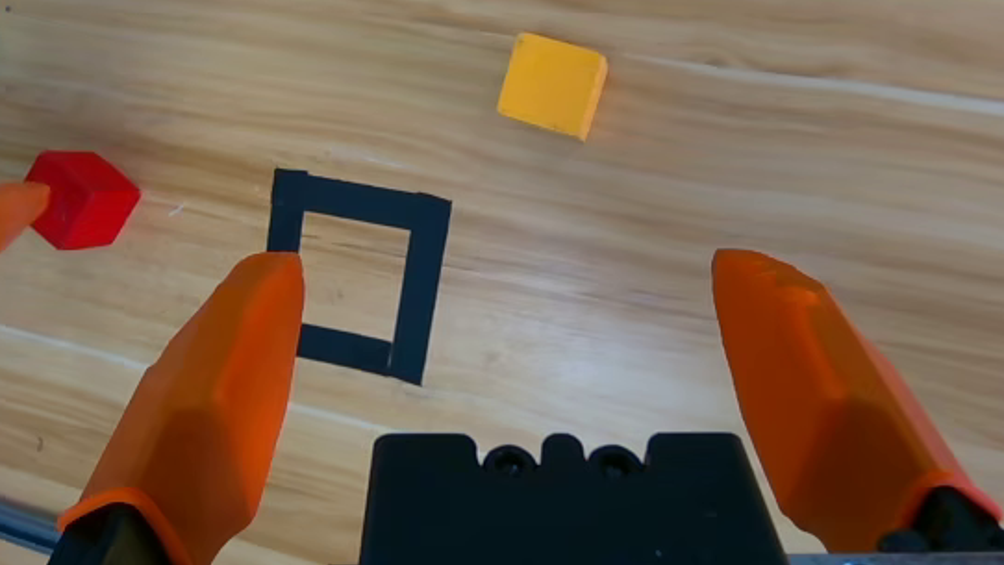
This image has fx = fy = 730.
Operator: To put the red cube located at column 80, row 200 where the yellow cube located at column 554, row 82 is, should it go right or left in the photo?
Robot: Right.
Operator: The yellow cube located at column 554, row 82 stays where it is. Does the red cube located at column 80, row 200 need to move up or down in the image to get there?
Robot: Up.
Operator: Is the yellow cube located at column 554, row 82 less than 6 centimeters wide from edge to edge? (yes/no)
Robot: Yes.
